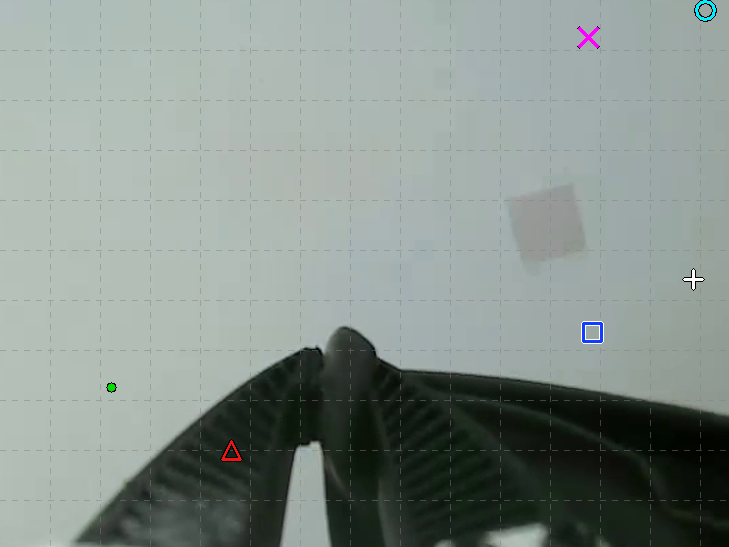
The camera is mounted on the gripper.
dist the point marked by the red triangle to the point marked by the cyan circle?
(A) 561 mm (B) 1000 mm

A

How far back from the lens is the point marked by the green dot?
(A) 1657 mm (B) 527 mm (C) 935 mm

B

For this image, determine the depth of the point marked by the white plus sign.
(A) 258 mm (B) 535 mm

B

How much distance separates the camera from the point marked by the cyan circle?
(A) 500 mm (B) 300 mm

A

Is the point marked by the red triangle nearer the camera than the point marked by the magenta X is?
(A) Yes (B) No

A

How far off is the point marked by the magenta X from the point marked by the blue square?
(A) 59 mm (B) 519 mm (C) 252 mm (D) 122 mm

C

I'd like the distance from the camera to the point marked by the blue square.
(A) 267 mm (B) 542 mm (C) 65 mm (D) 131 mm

B

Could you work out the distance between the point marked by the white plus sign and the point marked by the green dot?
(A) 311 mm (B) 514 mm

B

